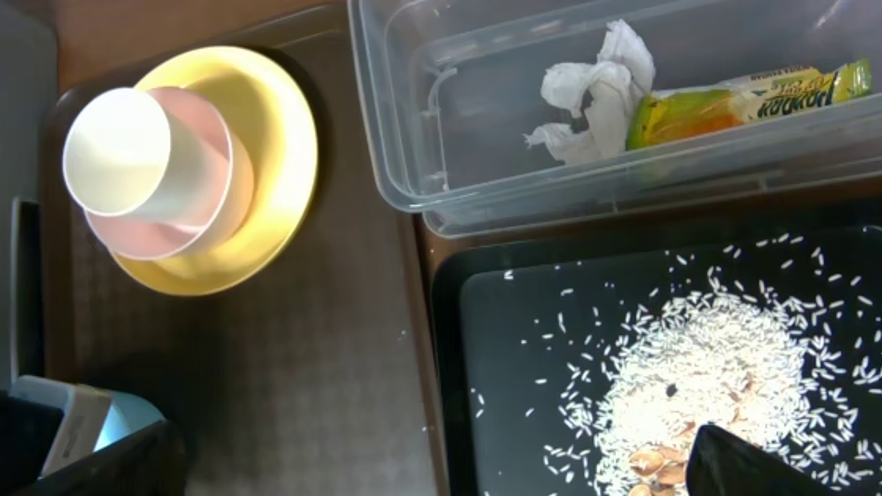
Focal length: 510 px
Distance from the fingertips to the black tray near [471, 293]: 237 mm.
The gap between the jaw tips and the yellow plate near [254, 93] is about 355 mm.
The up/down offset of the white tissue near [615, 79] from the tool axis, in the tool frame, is 56 mm up.
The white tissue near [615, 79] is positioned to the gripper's right.
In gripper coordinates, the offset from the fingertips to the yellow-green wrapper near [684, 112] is 136 mm to the right, 40 mm up and 217 mm forward.
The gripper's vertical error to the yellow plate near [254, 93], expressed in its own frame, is 41 mm up.
